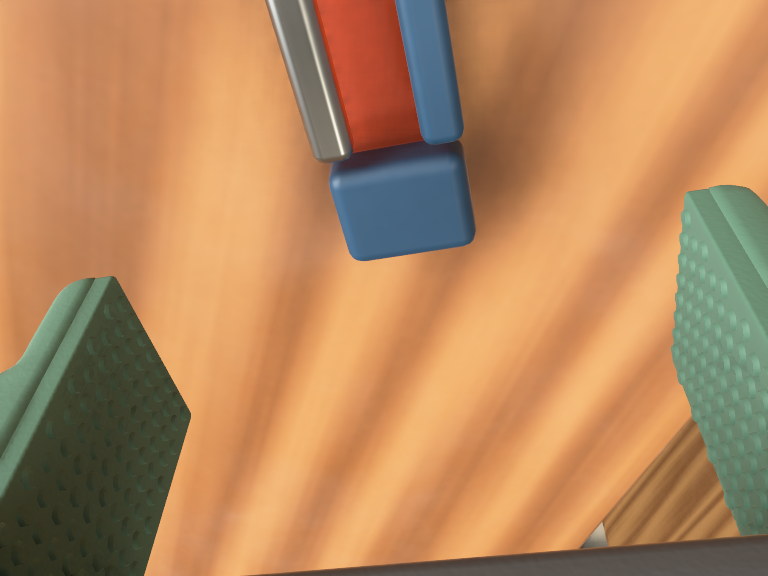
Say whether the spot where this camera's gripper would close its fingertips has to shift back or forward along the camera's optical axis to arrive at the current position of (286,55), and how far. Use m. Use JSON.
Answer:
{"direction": "forward", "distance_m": 0.022}

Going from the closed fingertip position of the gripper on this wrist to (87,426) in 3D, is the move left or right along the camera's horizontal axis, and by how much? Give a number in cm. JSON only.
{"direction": "left", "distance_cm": 4.9}

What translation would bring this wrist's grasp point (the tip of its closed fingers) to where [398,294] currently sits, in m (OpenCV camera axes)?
(0.001, -0.003, 0.097)

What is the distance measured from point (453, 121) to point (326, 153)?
0.030m

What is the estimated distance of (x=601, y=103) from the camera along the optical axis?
185 mm

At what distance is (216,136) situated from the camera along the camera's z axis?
19.4 centimetres

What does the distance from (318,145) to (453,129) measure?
0.101 feet

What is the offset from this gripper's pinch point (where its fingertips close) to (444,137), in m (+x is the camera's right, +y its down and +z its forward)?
(0.010, -0.039, 0.033)

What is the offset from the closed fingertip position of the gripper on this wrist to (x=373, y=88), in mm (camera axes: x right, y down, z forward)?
(-6, -53, 42)

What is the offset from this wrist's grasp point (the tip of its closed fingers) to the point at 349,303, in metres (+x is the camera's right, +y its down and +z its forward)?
(-0.015, 0.000, 0.100)

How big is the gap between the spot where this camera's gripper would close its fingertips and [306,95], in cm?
5.8

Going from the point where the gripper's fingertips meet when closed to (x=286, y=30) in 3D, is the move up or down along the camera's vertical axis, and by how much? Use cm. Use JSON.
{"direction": "up", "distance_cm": 5.8}

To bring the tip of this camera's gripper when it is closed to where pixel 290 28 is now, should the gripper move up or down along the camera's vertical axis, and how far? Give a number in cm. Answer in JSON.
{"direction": "up", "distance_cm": 5.9}

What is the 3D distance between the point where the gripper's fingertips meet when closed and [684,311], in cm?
4.7

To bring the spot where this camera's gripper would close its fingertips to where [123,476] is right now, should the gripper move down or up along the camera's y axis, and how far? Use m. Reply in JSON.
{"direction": "down", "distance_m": 0.025}

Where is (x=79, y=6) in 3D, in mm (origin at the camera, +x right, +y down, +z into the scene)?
(-72, -67, 173)

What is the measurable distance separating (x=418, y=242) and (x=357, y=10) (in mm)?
57

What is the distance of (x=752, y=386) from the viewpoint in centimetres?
9.3

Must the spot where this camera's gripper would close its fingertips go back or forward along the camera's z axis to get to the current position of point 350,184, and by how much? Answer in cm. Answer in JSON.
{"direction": "forward", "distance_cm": 4.4}

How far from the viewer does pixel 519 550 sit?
32.2cm
